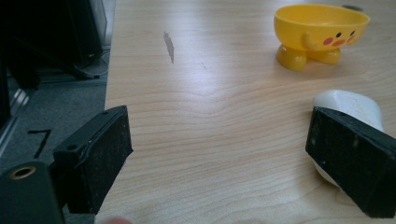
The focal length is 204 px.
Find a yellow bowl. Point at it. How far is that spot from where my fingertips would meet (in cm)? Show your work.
Where the fingertips would meet: pixel (215, 125), depth ≈ 11.4 cm
Yellow bowl: pixel (319, 30), depth ≈ 20.8 cm
Forward = object depth − fingertip depth = 20.8 − 11.4 = 9.4 cm
Right of the fingertips ≈ 11.6 cm
Down from the fingertips ≈ -9.2 cm
Total distance = √(forward² + right² + down²) = √(9.4² + 11.6² + (-9.2)²) = 17.5 cm
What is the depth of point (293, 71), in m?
0.245
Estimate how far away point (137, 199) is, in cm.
12.3
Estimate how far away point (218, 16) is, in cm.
37.8
